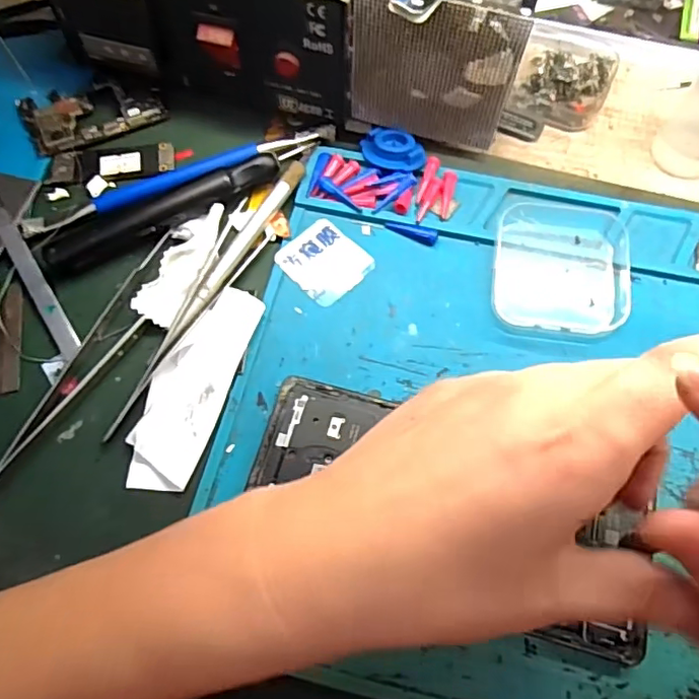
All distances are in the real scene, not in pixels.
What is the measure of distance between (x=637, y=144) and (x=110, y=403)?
12.30 inches

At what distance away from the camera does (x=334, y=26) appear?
260mm

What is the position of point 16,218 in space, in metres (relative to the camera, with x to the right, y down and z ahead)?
(-0.169, -0.067, 0.298)

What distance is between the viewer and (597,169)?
0.317 metres

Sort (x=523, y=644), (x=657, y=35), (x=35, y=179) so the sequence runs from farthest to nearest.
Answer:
(x=657, y=35)
(x=35, y=179)
(x=523, y=644)

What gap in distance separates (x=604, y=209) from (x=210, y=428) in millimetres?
225

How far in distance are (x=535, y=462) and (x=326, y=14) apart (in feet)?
0.707

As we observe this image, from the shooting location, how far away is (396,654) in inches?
8.82

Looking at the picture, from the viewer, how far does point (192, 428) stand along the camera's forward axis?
0.848 ft

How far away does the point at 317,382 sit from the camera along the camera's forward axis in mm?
261

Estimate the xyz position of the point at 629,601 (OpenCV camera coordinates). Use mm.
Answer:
(82, 73, 169)

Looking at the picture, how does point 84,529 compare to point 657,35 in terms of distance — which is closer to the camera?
point 84,529

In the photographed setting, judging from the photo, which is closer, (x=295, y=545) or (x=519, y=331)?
(x=295, y=545)

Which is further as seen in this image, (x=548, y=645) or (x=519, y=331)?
(x=519, y=331)

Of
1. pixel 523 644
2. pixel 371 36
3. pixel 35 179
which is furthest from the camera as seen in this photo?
pixel 35 179

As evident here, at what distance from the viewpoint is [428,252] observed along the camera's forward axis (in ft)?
0.959

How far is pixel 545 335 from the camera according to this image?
273 millimetres

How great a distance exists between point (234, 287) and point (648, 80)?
27.7cm

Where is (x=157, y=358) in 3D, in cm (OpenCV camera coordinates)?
(-8.7, 0.4, 26.8)

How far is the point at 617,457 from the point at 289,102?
0.249 m

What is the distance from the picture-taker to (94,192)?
308mm

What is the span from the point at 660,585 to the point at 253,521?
121mm

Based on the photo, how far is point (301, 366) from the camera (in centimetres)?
26.9
